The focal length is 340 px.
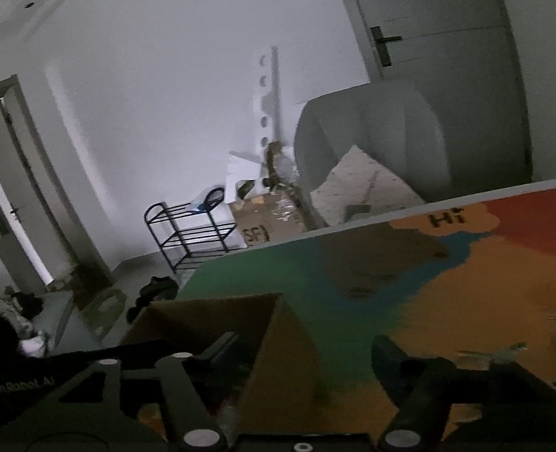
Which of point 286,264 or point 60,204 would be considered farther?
point 60,204

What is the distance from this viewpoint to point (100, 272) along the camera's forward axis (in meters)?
2.573

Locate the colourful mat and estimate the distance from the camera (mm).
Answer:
(477, 285), 318 mm

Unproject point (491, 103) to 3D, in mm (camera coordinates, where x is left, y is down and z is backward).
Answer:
(-1156, -712, -1543)

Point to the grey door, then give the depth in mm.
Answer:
(431,24), 1447 mm

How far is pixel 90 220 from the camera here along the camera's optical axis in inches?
99.05

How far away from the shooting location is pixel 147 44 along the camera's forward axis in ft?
6.106

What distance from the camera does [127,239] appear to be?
104.16 inches

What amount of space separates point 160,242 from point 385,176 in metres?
1.956

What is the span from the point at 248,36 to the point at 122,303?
6.319 feet

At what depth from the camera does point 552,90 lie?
111.4 centimetres

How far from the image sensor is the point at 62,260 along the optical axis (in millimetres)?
2595

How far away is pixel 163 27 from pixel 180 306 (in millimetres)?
2085

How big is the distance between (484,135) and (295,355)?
1.910m

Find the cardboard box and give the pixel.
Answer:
(250, 341)

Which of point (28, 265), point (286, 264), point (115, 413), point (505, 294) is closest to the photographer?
point (115, 413)

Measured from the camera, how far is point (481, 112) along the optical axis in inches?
62.48

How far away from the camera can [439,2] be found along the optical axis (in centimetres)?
137.5

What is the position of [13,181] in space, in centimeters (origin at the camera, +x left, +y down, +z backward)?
(233.5, -45.2, -234.1)

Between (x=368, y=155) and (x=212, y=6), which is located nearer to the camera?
(x=368, y=155)
